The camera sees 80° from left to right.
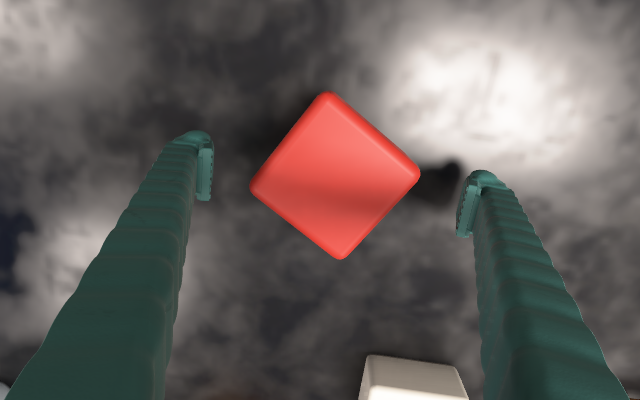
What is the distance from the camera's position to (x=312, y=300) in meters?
0.37

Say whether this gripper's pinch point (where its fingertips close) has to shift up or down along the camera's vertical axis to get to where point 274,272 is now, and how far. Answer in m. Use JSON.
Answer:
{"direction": "down", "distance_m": 0.085}

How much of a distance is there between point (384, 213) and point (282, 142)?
0.09 meters

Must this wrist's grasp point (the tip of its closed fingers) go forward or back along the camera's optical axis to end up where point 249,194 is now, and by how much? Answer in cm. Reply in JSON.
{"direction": "forward", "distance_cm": 3.7}

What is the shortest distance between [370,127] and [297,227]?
86mm

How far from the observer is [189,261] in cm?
36.2

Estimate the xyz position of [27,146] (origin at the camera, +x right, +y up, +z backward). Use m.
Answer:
(-0.257, 0.047, -0.337)

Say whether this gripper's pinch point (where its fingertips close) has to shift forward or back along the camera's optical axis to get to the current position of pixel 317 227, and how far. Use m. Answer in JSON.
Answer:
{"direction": "back", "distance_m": 0.031}

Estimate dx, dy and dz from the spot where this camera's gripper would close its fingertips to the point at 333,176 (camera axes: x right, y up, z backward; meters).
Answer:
(-0.004, 0.000, 0.043)

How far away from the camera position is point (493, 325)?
12.3 centimetres

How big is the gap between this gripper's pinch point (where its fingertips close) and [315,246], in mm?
79

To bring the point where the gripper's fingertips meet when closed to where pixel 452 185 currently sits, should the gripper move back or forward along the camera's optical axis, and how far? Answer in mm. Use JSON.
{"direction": "forward", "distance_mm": 26}

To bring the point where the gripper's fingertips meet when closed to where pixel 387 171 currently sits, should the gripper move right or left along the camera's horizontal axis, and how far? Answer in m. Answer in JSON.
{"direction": "right", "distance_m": 0.032}

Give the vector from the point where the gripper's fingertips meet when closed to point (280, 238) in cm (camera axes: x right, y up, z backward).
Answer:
(-4.9, -5.2, -4.8)

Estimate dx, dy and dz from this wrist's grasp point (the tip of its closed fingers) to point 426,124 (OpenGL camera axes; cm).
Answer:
(7.5, 4.6, -1.3)

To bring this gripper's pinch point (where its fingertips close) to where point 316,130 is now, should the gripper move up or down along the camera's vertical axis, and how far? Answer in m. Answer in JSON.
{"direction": "up", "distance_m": 0.029}

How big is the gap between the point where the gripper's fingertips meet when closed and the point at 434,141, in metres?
0.09

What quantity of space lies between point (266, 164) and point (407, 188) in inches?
3.86

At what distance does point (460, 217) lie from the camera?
0.867ft

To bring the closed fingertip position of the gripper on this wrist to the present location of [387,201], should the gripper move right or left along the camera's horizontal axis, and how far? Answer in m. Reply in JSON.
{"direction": "right", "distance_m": 0.033}
